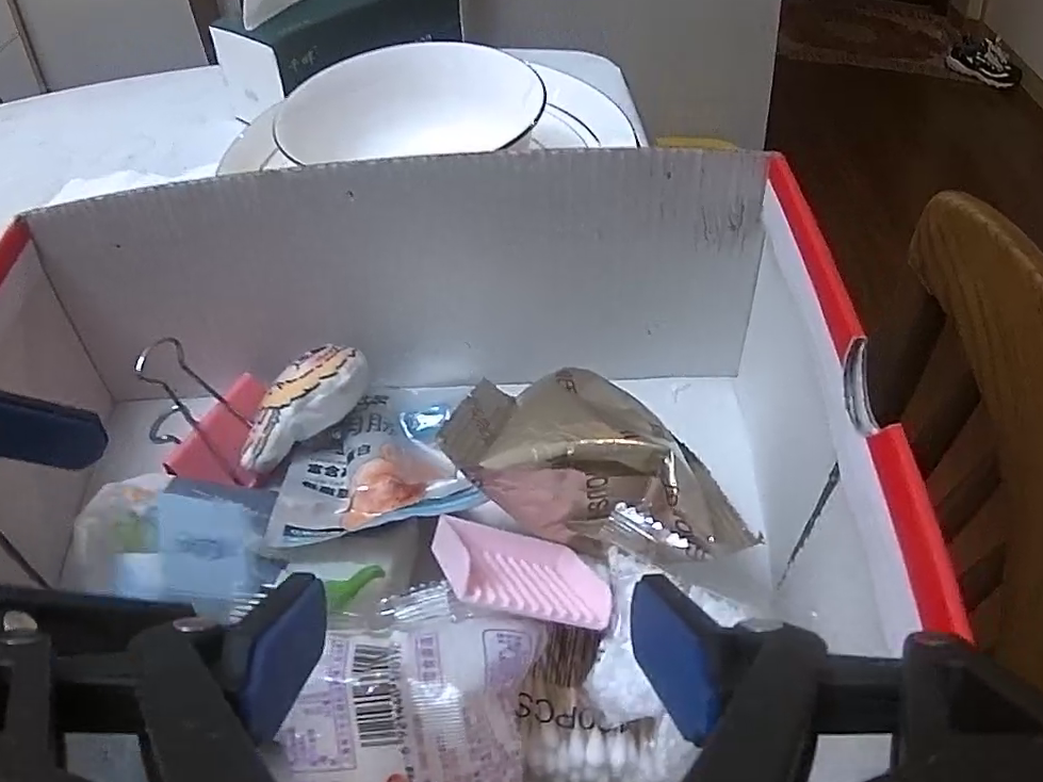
Prompt: If the photo were rotated 180 degrees, which side of the crumpled brown foil packet located at (585, 461) would the printed snack sachet located at (383, 483) be on, right or left?
(a) left
(b) right
Response: b

Prompt: If the box drawn around the printed snack sachet located at (383, 483) is expanded until it covers the crumpled brown foil packet located at (585, 461) too, which vertical edge of the box stays where it was, the left or right one?
(a) right
(b) left
Response: b

Prompt: Is the claim 'the dark green tissue box located at (356, 19) is not on the left side of the photo' correct?
(a) no
(b) yes
Response: a

